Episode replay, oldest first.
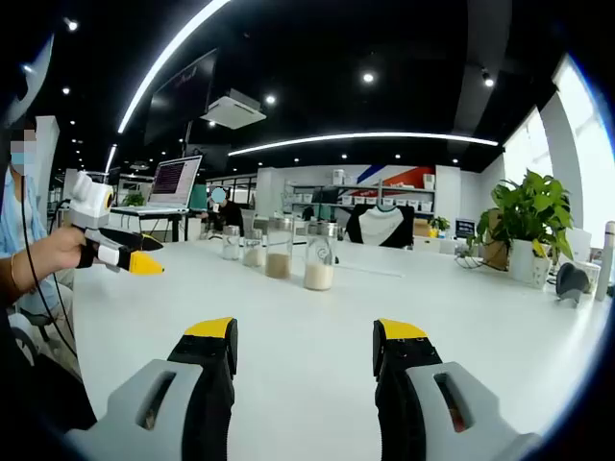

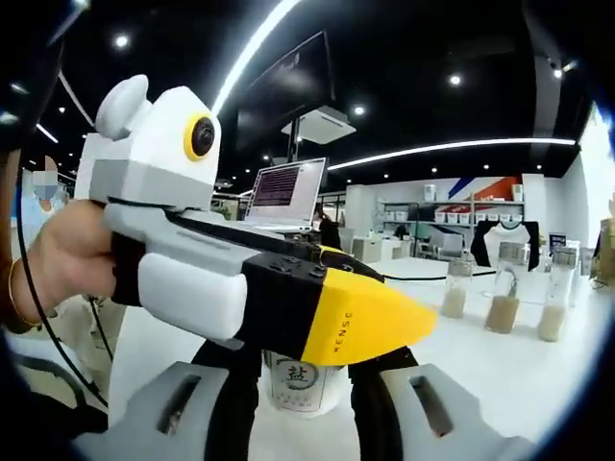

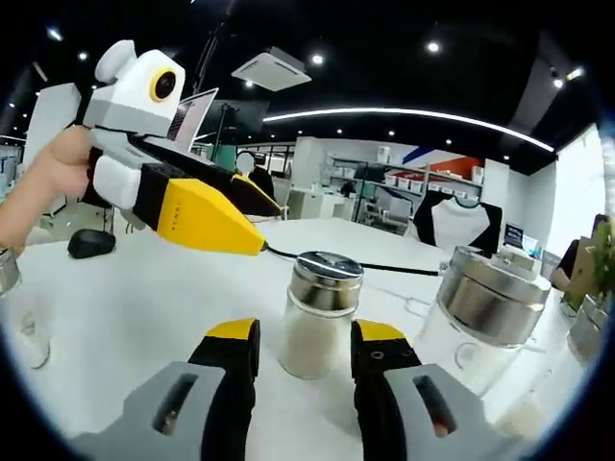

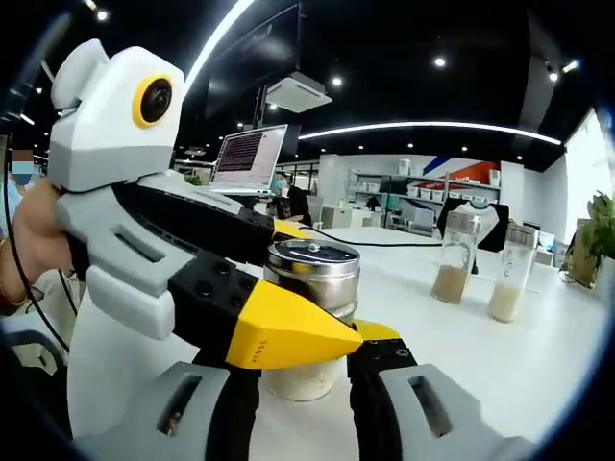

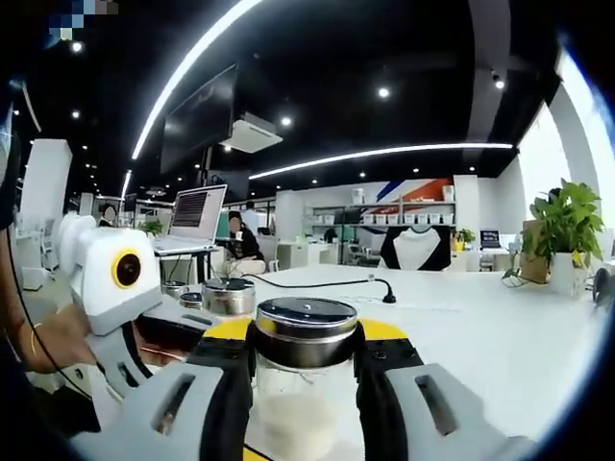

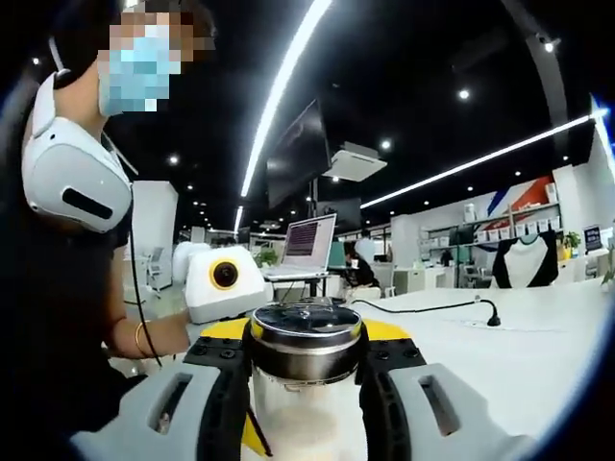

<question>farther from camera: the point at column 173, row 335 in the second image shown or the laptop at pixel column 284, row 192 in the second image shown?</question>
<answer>laptop at pixel column 284, row 192 in the second image shown</answer>
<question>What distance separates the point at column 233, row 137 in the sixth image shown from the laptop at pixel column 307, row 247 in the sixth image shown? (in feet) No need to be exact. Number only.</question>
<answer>9</answer>
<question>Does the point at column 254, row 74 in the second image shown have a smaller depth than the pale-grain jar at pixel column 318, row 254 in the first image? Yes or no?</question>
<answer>no</answer>
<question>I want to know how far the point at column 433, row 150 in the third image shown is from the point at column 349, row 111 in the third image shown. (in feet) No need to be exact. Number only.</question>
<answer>8</answer>
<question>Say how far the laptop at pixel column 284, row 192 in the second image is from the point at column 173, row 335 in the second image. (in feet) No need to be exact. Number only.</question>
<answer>2</answer>
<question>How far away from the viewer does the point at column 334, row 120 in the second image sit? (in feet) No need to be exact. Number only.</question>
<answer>9</answer>
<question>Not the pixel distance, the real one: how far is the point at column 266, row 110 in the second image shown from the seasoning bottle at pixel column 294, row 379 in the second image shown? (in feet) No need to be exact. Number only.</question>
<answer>3</answer>
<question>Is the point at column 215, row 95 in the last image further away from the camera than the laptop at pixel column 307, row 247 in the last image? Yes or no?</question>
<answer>yes</answer>
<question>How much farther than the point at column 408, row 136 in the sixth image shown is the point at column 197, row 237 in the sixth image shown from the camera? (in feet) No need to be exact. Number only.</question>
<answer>8</answer>
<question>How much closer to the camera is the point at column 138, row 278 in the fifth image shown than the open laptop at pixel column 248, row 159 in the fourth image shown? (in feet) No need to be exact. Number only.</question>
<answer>2</answer>
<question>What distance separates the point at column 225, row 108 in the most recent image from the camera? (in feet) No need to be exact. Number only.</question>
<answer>8</answer>
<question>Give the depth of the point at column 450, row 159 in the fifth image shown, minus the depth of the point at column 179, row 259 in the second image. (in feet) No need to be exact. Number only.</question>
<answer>12</answer>
